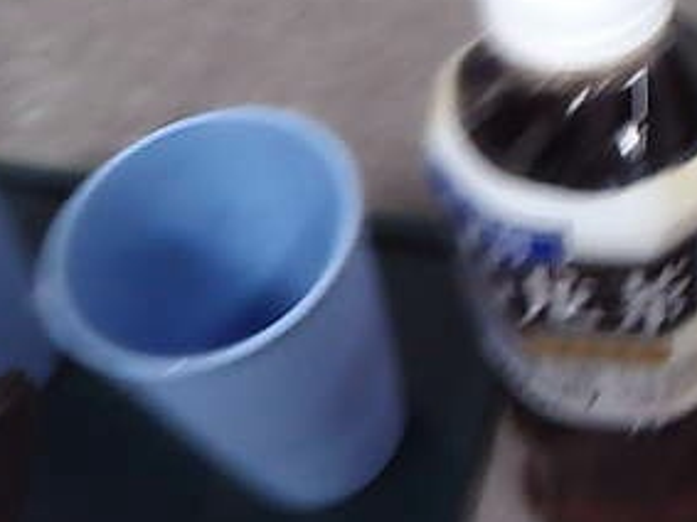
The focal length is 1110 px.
How far is the point at (407, 75) from me, looking through this camera? Roughly is fine. Tell me briefly. -> 0.45 meters.
Report the depth value at the cups at (220, 286). Roughly is fine. Tell me briefly. -> Close to 0.35 meters.
how far between the cups at (220, 286) and the dark bottle at (597, 242)
Roughly is fine. Tell me briefly. -> Roughly 0.18 meters in a straight line.
